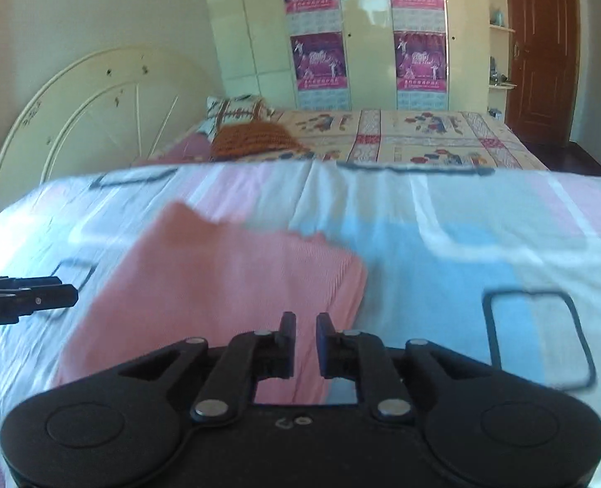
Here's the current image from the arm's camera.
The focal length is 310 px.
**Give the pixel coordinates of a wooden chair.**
I can't find the wooden chair in this picture.

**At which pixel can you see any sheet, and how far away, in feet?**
column 520, row 255, 1ft

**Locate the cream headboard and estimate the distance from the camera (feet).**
column 92, row 122, 4ft

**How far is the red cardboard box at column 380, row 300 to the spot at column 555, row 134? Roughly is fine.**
I can't spot any red cardboard box.

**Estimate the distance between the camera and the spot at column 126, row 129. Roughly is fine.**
The range from the camera to the spot at column 126, row 129 is 4ft.

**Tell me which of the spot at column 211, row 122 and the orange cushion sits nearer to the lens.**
Comparing the spot at column 211, row 122 with the orange cushion, the nearer to the camera is the orange cushion.

